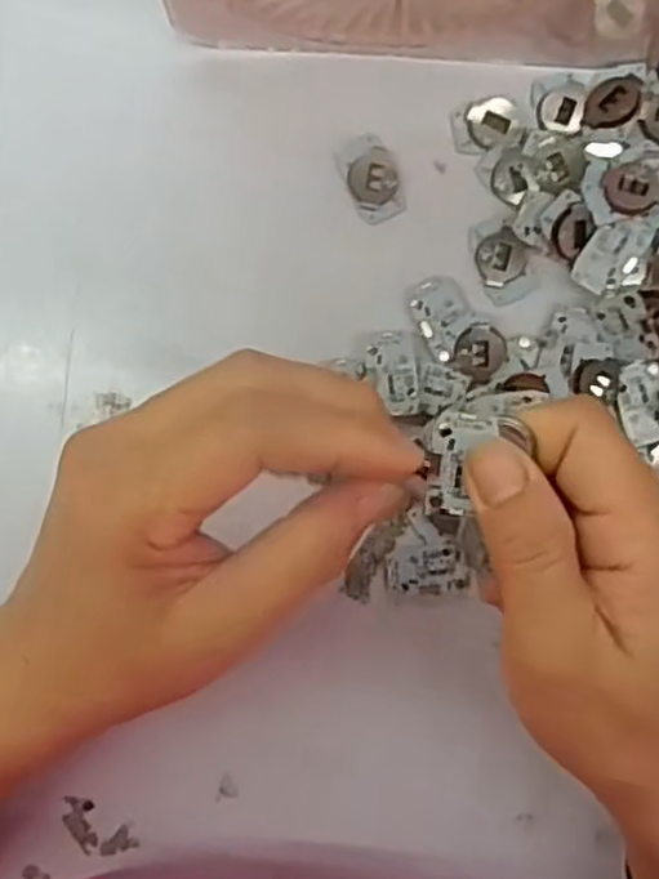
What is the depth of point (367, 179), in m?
0.308
